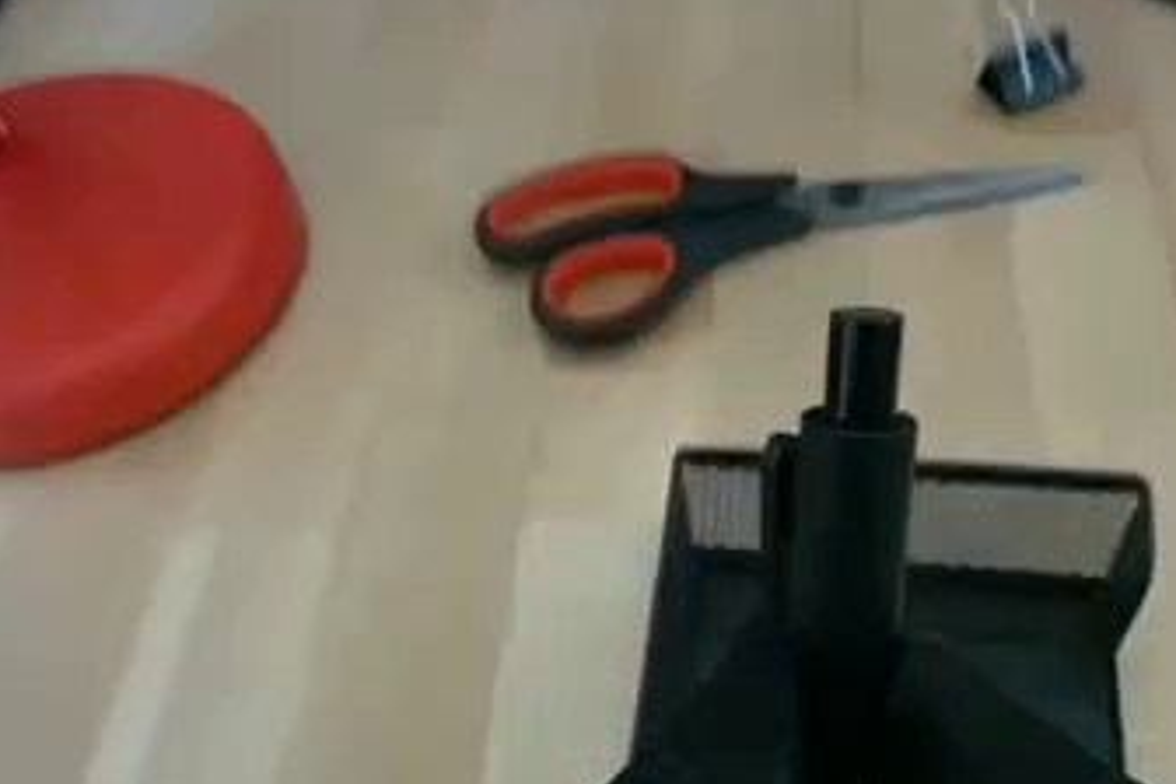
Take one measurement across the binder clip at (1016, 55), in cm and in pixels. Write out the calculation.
Actual span ~ 3.3 cm
Edge pixels: (977, 84), (1054, 29)
Span in the image = sqrt((1054 - 977)**2 + (84 - 29)**2) = 95 px
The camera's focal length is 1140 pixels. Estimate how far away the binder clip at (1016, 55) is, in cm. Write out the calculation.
Distance from the camera = focal length * actual span / span in the image = 1140 * 3.3 / 95 = 39.6 cm
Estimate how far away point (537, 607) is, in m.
0.285
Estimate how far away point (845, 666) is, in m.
0.094
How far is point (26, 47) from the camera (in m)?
0.424
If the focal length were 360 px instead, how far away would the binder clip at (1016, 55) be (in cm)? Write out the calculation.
Distance from the camera = focal length * actual span / span in the image = 360 * 3.3 / 95 = 12.5 cm
